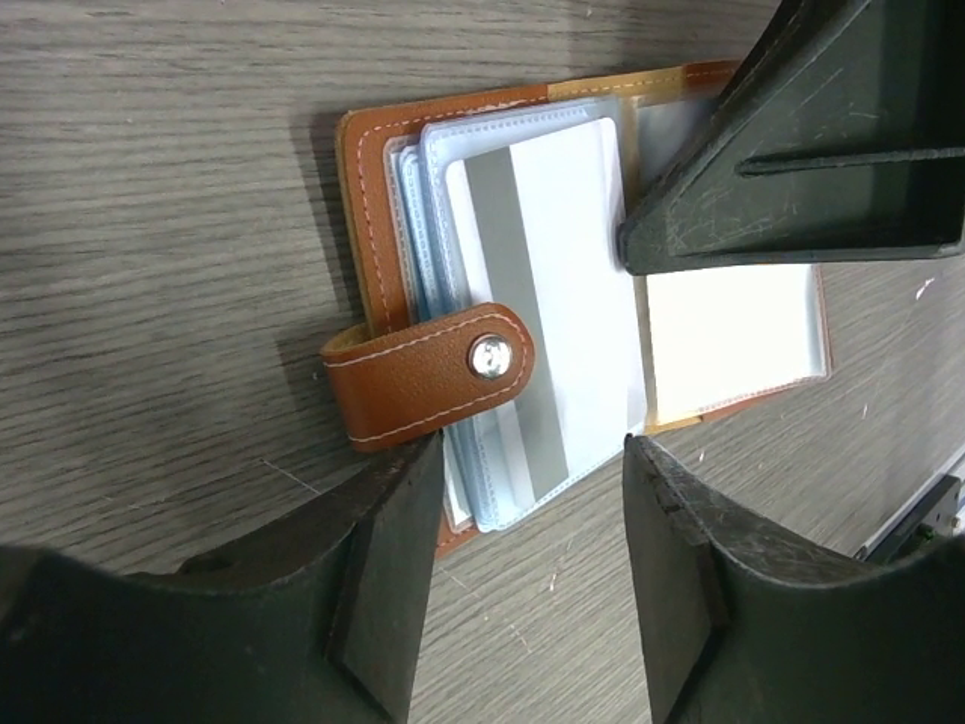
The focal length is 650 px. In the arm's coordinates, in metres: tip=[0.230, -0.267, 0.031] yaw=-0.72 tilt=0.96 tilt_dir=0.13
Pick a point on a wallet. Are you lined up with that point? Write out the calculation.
Wallet: pixel (493, 177)
Going straight down, the gripper lands at: (510, 437)
Gap right in the picture ≈ -0.006 m
Gap up in the picture ≈ 0.059 m
Picture right, in the arm's axes = (cos(yaw), sin(yaw)) = (cos(-0.72), sin(-0.72)) = (0.752, -0.659)
Picture up, in the arm's axes = (-sin(yaw), cos(yaw)) = (0.659, 0.752)
Move = gap right × picture right + gap up × picture up = -0.006 × (0.752, -0.659) + 0.059 × (0.659, 0.752) = (0.034, 0.048) m
Goal = tip + move = (0.230, -0.267) + (0.034, 0.048) = (0.264, -0.219) m
Length of the move = √(0.034² + 0.048²) = 0.059 m
Lined up (within 0.02 m)? 0.059 ≥ 0.02, so no
